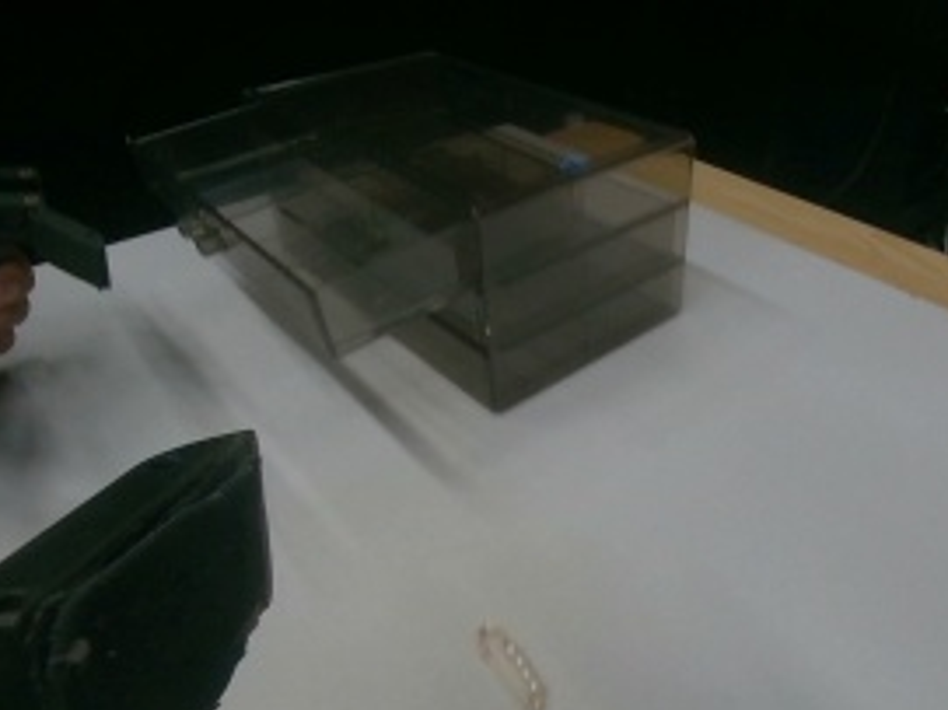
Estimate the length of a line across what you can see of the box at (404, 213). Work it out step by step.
Actual span: about 30.2 cm
Opposite edges: (142, 139), (681, 292)
Span in the image = sqrt((681 - 142)^2 + (292 - 139)^2) = 560 px
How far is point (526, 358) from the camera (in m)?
0.37
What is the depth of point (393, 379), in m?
0.40
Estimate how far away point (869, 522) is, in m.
0.31
